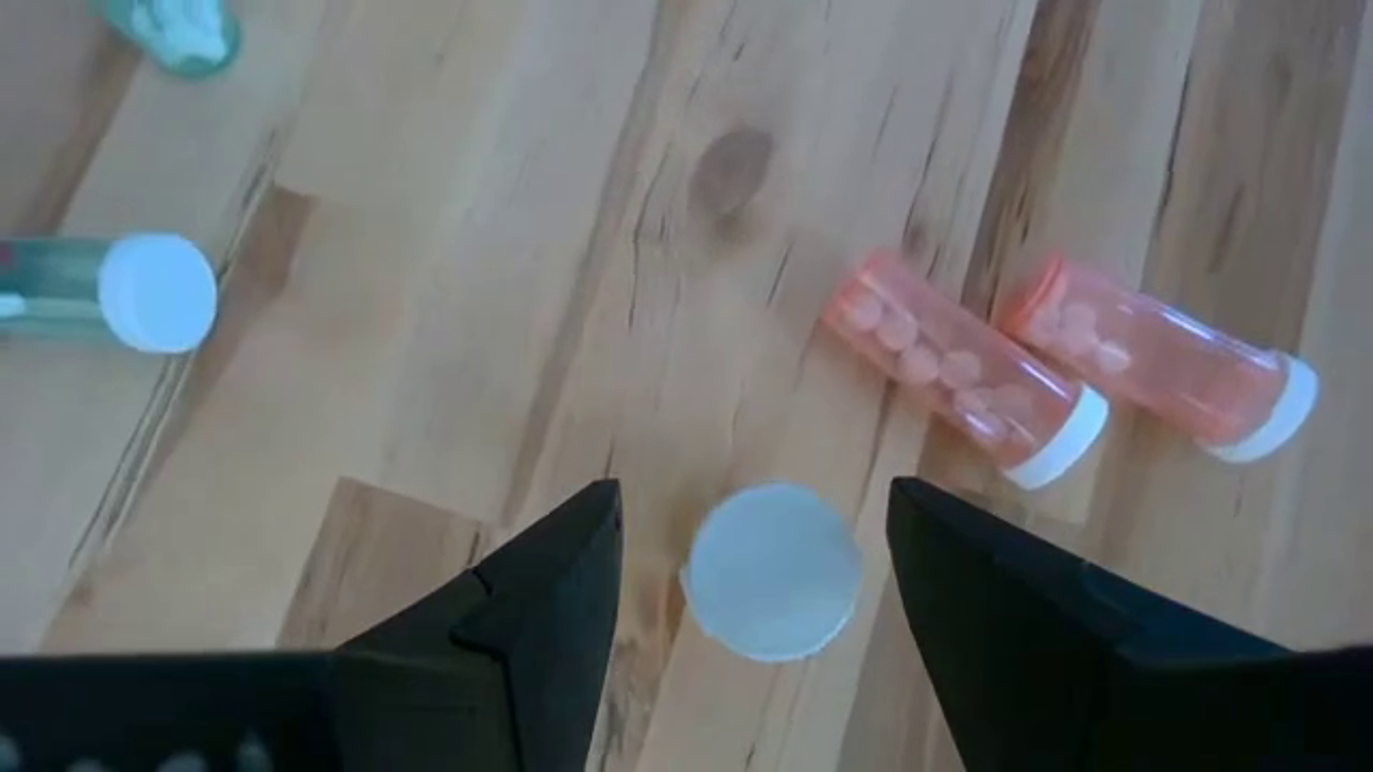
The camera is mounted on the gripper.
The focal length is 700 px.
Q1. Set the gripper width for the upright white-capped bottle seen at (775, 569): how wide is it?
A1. Approximately 2.6 centimeters

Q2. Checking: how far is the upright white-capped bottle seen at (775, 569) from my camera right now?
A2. Approximately 10.6 centimeters

